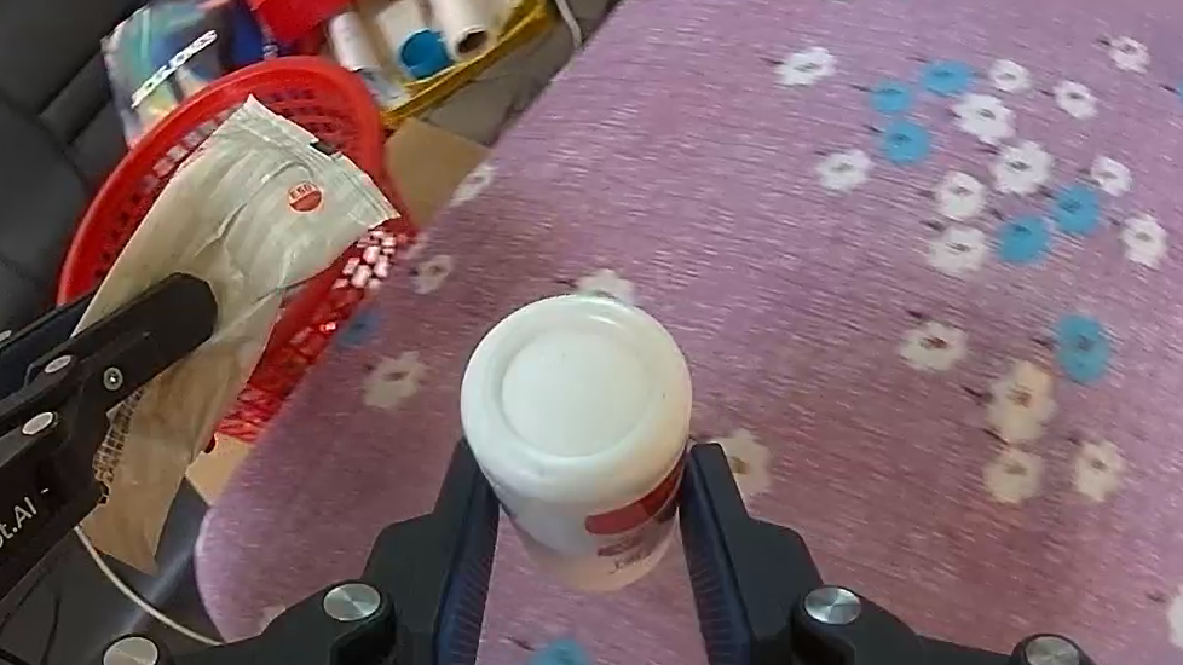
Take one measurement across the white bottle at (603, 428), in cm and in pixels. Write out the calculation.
True span ≈ 3.0 cm
Edges: (492, 490), (691, 380)
Span in the image = √((691 − 492)² + (490 − 380)²) = 227 px
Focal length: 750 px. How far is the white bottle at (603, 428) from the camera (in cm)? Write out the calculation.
Distance from the camera = focal length × true span / span in the image = 750 × 3.0 / 227 = 9.9 cm
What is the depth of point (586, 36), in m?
0.811
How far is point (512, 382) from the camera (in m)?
0.099
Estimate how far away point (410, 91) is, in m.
0.812
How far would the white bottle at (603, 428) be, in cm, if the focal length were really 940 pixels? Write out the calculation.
Distance from the camera = focal length × true span / span in the image = 940 × 3.0 / 227 = 12.4 cm
